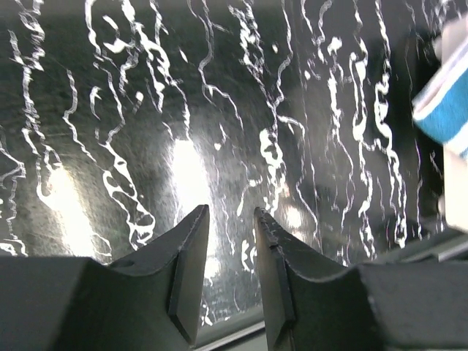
Exercise: find the lateral displacement from the fingertips to the blue towel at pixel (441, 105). [centimeters]
23.9 centimetres to the right
How far must you still advance to be level with the blue towel, in centimeters?
19.4 centimetres
